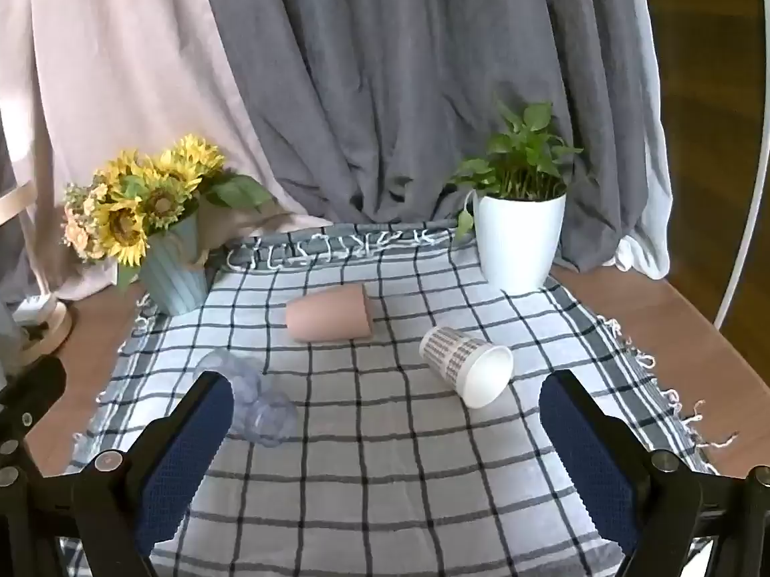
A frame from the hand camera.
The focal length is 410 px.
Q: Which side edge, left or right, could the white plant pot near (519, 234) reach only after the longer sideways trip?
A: Left.
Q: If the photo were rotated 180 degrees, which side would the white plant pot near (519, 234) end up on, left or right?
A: Left.
